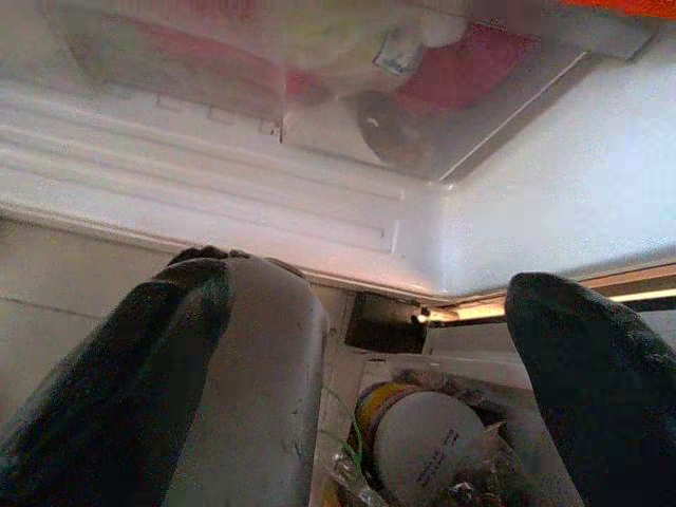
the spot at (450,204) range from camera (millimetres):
316
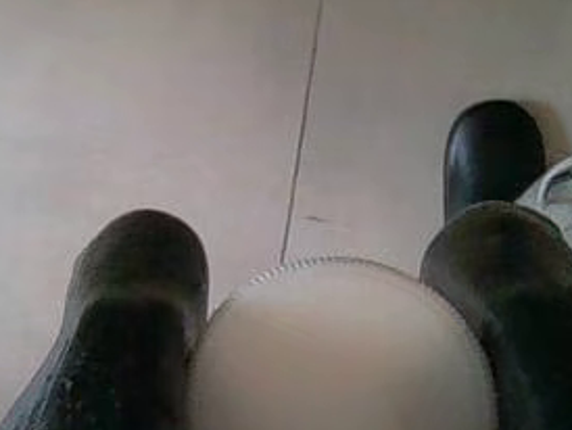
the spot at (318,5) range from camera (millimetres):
586
